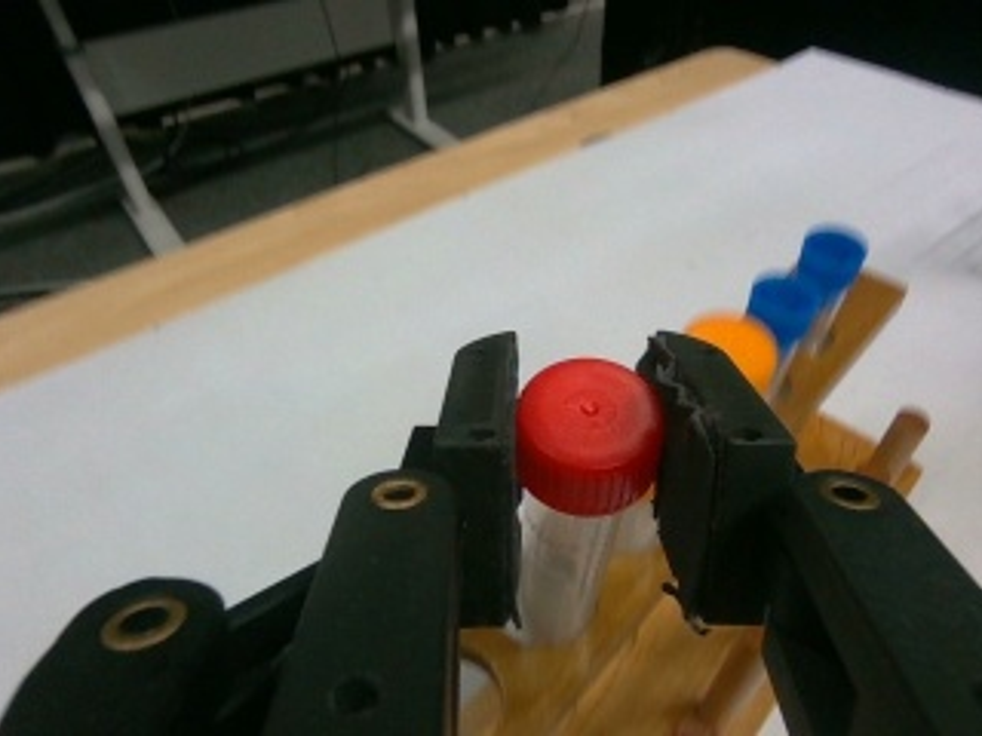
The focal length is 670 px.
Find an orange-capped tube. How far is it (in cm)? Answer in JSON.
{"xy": [731, 329], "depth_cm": 14.6}
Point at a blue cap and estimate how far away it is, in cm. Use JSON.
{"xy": [787, 299], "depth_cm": 16.2}
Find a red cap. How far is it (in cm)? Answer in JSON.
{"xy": [587, 406], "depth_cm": 8.8}
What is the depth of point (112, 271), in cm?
142.5
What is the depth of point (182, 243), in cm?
145.6
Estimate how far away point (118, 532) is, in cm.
25.7
